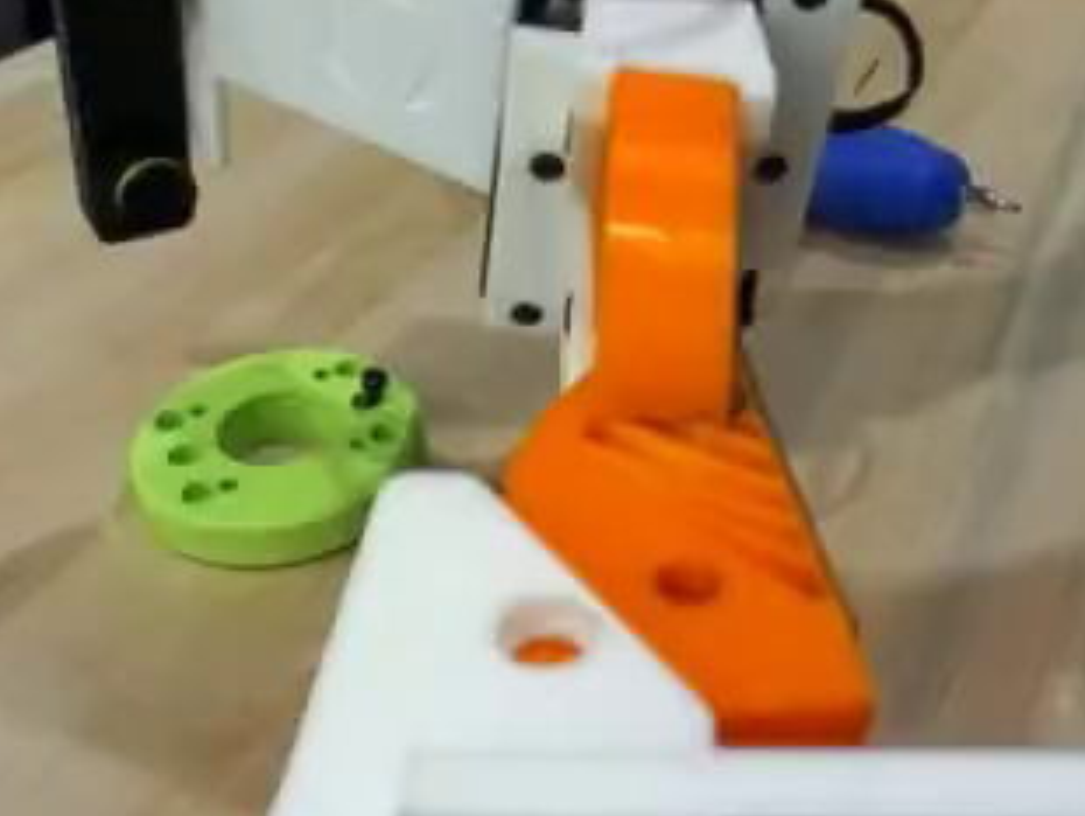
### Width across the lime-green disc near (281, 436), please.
8.6cm

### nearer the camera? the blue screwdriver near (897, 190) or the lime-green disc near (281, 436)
the lime-green disc

